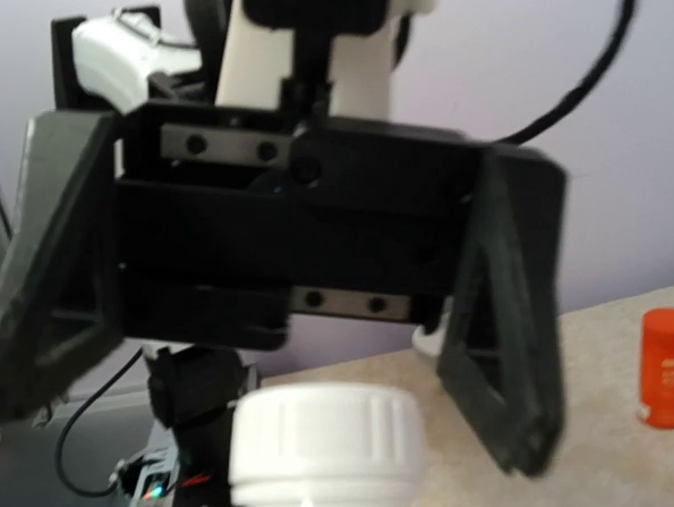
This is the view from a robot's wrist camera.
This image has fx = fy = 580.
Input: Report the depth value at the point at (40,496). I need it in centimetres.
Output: Maybe 55.8 cm.
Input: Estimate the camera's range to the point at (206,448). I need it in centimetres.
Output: 54.3 cm or so.
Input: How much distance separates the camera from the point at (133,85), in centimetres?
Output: About 33.2 cm from the camera.
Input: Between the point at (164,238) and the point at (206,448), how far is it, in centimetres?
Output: That's roughly 44.0 cm.
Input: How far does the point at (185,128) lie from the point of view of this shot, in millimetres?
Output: That's 154 mm.
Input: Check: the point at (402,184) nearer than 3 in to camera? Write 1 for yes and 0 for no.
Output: 0
